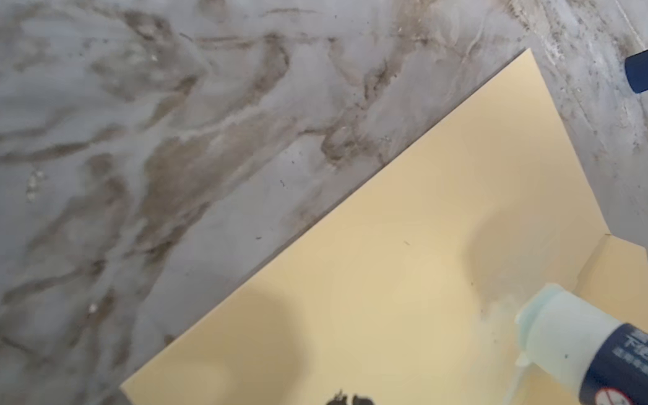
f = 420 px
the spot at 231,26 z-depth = 0.123 m.
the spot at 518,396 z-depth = 0.165 m.
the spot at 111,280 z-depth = 0.099 m.
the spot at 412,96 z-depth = 0.159 m.
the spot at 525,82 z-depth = 0.203 m.
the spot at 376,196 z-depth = 0.141 m.
